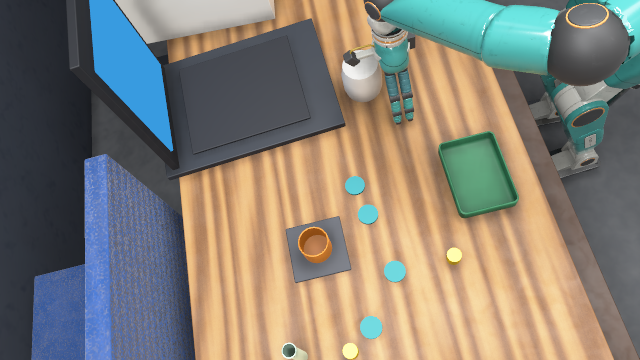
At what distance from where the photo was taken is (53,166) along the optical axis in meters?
1.755

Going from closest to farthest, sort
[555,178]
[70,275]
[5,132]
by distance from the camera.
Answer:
[555,178] → [70,275] → [5,132]

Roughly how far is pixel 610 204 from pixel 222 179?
4.151 ft

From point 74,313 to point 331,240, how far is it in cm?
73.4

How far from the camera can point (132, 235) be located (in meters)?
0.897

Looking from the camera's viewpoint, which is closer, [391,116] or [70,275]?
[391,116]

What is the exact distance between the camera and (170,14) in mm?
1097

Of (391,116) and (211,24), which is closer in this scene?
(391,116)

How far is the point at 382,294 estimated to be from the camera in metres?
0.867

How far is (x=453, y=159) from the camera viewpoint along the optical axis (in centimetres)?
93.8

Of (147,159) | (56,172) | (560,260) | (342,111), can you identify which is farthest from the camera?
(147,159)

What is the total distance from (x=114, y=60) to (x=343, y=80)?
1.320 ft

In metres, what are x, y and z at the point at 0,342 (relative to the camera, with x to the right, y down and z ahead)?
(-0.810, 0.412, 1.325)

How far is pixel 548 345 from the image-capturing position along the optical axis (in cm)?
79.6

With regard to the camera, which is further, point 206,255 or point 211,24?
point 211,24

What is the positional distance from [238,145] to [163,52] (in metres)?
1.358

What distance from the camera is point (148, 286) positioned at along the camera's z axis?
90.9 cm

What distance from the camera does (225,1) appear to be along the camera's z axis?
3.539 ft

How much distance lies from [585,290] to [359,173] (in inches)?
16.67

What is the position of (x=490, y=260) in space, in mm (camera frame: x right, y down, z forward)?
(281, 133, 860)

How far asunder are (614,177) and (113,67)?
1.529 meters

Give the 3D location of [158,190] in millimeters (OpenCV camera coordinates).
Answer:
(-595, 39, 1924)

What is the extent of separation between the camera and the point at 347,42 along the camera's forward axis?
3.554ft
